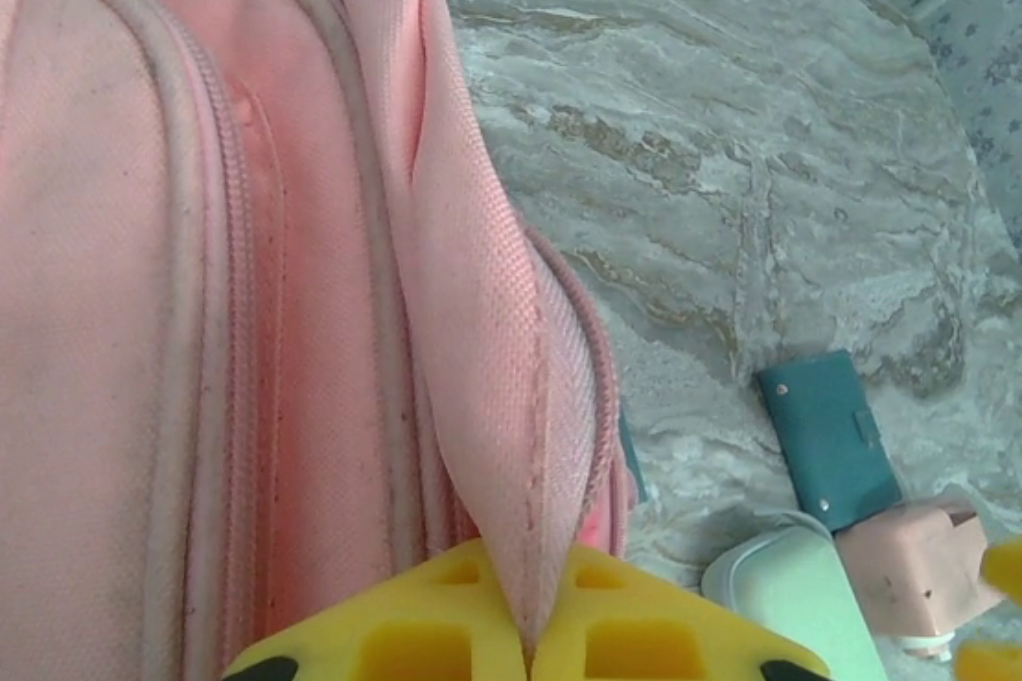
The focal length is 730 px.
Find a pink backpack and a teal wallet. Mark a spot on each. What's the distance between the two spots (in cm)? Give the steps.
Pink backpack: pixel (256, 348), depth ≈ 11.0 cm
Teal wallet: pixel (822, 415), depth ≈ 45.6 cm
Gap in the image plane ≈ 24.0 cm
Depth gap = 45.6 − 11.0 = 34.6 cm
Total distance = √(gap in the image plane² + depth gap²) = √(24.0² + 34.6²) = 42.1 cm
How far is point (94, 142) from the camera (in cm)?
11.7
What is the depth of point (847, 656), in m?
0.365
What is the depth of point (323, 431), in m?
0.105
